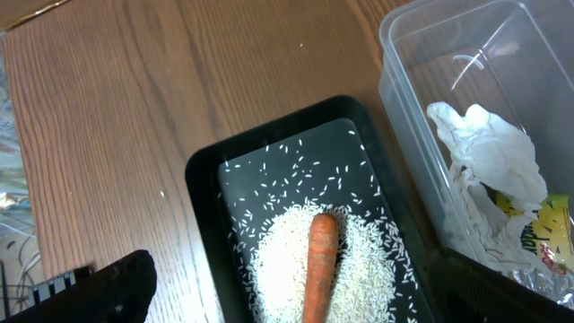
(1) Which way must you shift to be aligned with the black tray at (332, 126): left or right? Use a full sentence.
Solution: Compared with the jaws, the black tray is off to the right.
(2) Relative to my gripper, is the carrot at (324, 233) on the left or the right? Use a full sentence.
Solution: The side of the gripper that the carrot is on is the right.
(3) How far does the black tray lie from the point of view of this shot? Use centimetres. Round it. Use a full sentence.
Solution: In this image, the depth of the black tray is roughly 31 cm.
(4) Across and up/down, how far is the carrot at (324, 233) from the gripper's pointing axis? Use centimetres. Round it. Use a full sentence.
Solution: The in-plane displacement from the gripper axis to the carrot at (324, 233) amounts to 3 cm to the right and 10 cm down.
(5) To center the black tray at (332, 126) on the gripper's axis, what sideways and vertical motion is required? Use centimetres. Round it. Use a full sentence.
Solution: The alignment correction needed for the black tray at (332, 126) in the gripper's frame is 5 cm to the right and 3 cm down.
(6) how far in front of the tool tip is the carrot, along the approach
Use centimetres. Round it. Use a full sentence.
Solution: Measured along the approach axis, the fingertips are short of the carrot by 14 cm.
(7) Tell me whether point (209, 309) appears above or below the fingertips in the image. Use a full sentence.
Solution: In the image, point (209, 309) is below the fingertips.
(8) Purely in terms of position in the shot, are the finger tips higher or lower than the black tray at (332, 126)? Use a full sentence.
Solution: In the shot, the finger tips appear lower than the black tray at (332, 126).
